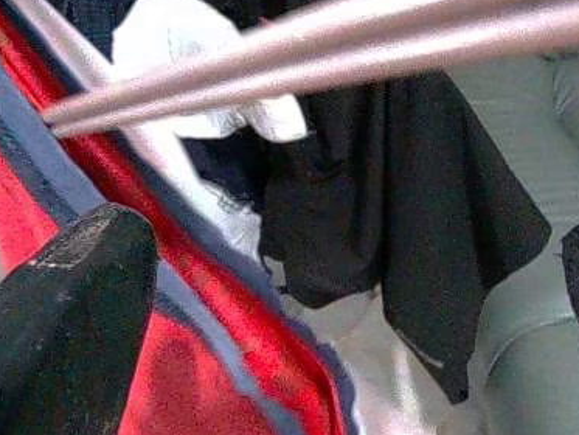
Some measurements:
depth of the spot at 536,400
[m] 0.522 m
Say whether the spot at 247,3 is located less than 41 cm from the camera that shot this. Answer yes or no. No
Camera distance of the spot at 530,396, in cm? 52.9 cm
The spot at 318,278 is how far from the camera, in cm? 56.6 cm
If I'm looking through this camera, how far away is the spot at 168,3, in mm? 465 mm
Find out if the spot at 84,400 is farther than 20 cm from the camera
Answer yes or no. No
